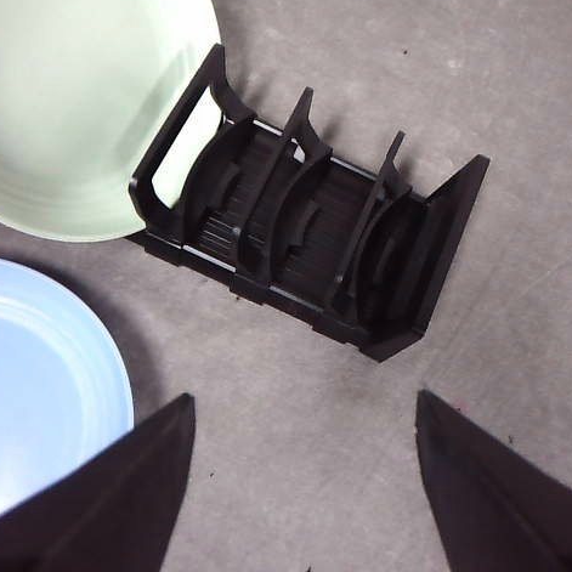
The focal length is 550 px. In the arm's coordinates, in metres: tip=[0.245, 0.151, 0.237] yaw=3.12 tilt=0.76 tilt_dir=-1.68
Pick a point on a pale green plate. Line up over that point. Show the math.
Pale green plate: pixel (45, 89)
Spot straight below the gripper: (270, 467)
Error right in the picture ≈ -0.131 m
Error up in the picture ≈ 0.187 m
Picture right, in the arm's axes = (cos(yaw), sin(yaw)) = (cos(3.12), sin(3.12)) = (-1.000, 0.022)
Picture up, in the arm's axes = (-sin(yaw), cos(yaw)) = (-0.022, -1.000)
Move = error right × picture right + error up × picture up = -0.131 × (-1.000, 0.022) + 0.187 × (-0.022, -1.000) = (0.127, -0.190) m
Goal = tip + move = (0.245, 0.151) + (0.127, -0.190) = (0.372, -0.039) m
Distance to move = √(0.127² + (-0.190)²) = 0.229 m
Lined up already (within 0.02 m)? 0.229 ≥ 0.02, so no
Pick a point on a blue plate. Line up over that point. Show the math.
Blue plate: pixel (18, 389)
Spot straight below the gripper: (270, 467)
Error right in the picture ≈ -0.142 m
Error up in the picture ≈ 0.038 m
Picture right, in the arm's axes = (cos(yaw), sin(yaw)) = (cos(3.12), sin(3.12)) = (-1.000, 0.022)
Picture up, in the arm's axes = (-sin(yaw), cos(yaw)) = (-0.022, -1.000)
Move = error right × picture right + error up × picture up = -0.142 × (-1.000, 0.022) + 0.038 × (-0.022, -1.000) = (0.141, -0.041) m
Goal = tip + move = (0.245, 0.151) + (0.141, -0.041) = (0.386, 0.110) m
Distance to move = √(0.141² + (-0.041)²) = 0.147 m
Lined up already (within 0.02 m)? 0.147 ≥ 0.02, so no
